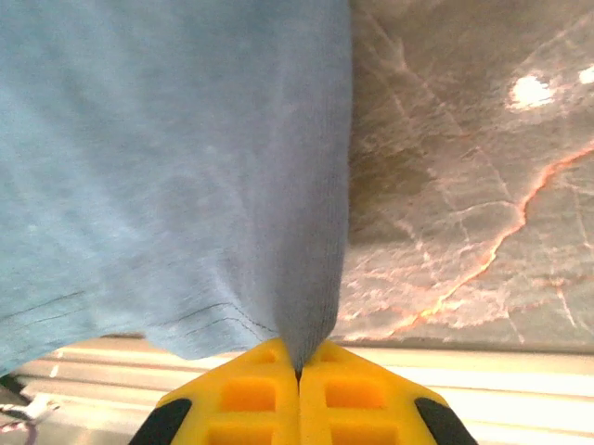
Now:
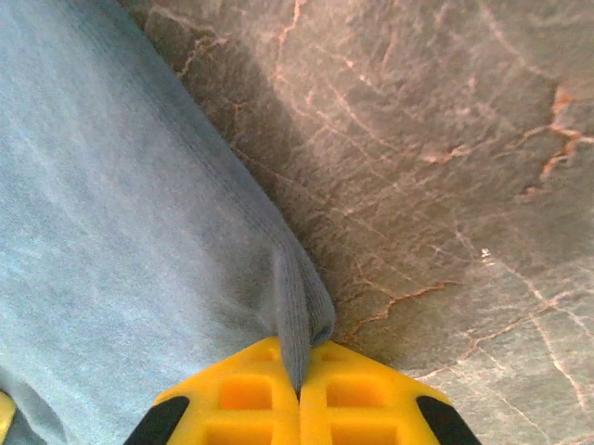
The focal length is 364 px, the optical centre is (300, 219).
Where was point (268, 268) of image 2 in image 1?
moved
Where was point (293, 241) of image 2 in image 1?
moved
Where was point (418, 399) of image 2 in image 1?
on the gripper
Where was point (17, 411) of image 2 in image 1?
out of view
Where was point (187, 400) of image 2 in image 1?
on the gripper
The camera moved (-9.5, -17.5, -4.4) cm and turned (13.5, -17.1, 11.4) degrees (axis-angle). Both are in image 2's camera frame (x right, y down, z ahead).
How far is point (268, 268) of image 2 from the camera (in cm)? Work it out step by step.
Same point in image 1: it moved, so can't triangulate
Depth ≈ 7.6 cm
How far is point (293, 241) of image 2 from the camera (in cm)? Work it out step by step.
Same point in image 1: it moved, so can't triangulate
Depth ≈ 7.3 cm
